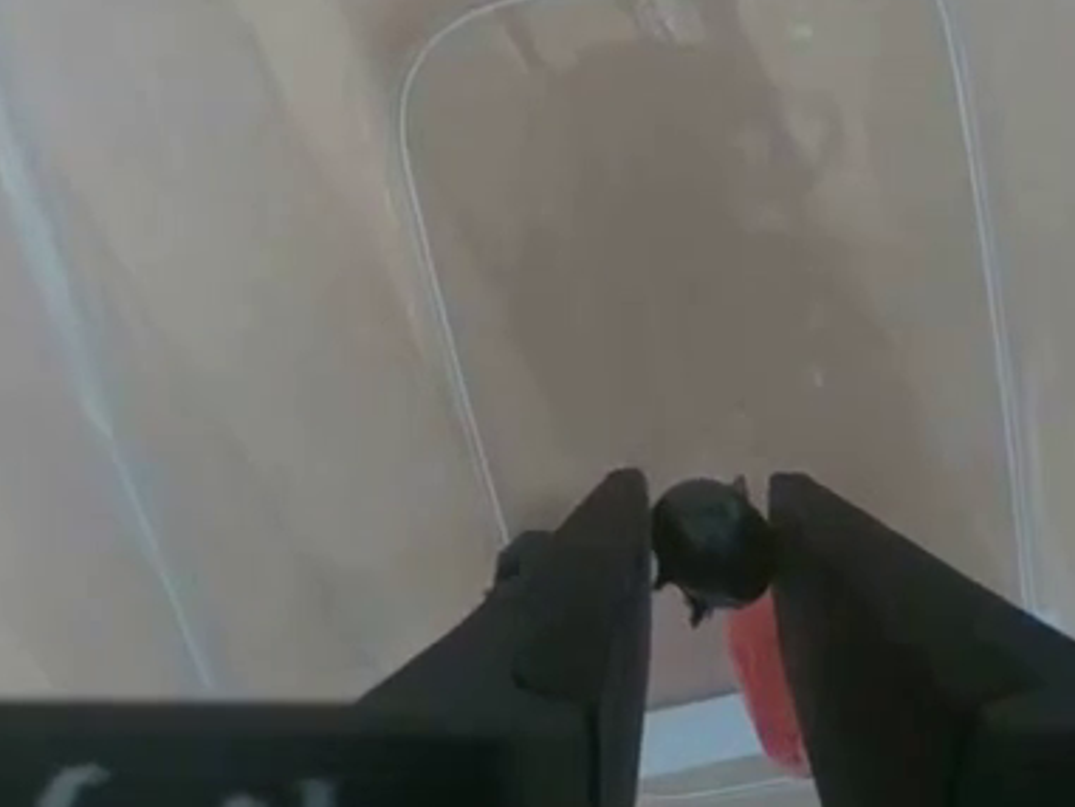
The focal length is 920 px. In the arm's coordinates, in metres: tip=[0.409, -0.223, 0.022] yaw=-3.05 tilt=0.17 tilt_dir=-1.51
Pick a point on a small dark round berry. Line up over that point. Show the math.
Small dark round berry: pixel (703, 537)
Going straight down, the gripper lands at: (695, 537)
Offset right in the image ≈ 0.000 m
Offset up in the image ≈ 0.003 m
Image right, in the arm's axes = (cos(yaw), sin(yaw)) = (cos(-3.05), sin(-3.05)) = (-0.996, -0.091)
Image up, in the arm's axes = (-sin(yaw), cos(yaw)) = (0.091, -0.996)
Move = offset right × image right + offset up × image up = 0.000 × (-0.996, -0.091) + 0.003 × (0.091, -0.996) = (0.000, -0.003) m
Goal = tip + move = (0.409, -0.223) + (0.000, -0.003) = (0.409, -0.226) m
Distance to move = √(0.000² + (-0.003)²) = 0.003 m
Lined up before the move (within 0.02 m)? 0.003 < 0.02, so yes
